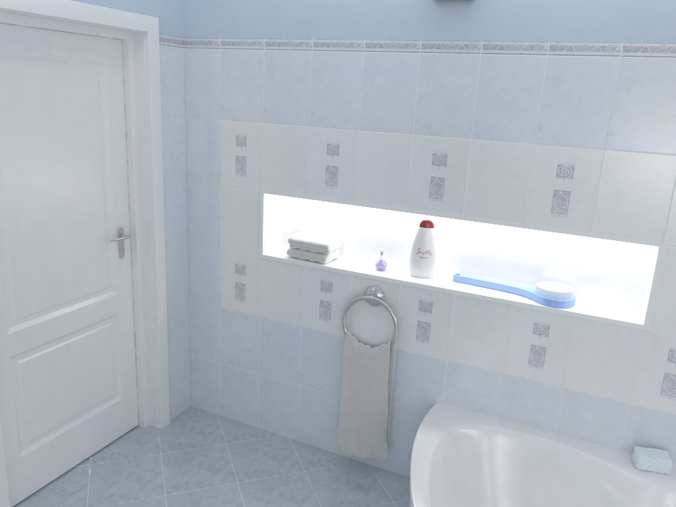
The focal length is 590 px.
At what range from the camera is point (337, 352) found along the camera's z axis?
9.61ft

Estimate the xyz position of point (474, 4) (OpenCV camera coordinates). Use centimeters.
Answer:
(54, -98, 230)

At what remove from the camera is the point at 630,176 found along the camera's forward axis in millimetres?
2198

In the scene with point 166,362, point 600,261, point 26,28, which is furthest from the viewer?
point 166,362

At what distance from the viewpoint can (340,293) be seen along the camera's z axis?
112 inches

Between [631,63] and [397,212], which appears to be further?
[397,212]

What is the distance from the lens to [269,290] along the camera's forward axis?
9.93 feet

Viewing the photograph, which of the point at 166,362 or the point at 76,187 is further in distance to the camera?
the point at 166,362

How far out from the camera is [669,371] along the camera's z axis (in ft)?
7.51

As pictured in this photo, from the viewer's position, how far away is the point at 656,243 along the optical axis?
7.24 ft

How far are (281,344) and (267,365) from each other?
0.17 meters

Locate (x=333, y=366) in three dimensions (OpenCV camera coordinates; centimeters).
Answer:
(-2, 57, 296)

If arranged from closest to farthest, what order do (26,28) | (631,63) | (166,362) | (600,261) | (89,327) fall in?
(631,63)
(26,28)
(600,261)
(89,327)
(166,362)

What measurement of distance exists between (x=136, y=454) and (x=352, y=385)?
1170 millimetres

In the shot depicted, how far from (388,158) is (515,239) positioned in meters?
0.68

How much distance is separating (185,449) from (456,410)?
4.63 ft

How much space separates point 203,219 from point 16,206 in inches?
37.4

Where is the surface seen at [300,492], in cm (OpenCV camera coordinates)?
(-18, 113, 276)

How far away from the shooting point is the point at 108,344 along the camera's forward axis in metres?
2.93

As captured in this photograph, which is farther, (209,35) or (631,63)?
(209,35)

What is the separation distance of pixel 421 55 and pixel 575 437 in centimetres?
174

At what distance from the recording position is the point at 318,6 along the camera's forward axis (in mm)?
2581

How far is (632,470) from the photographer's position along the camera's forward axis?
90.9 inches
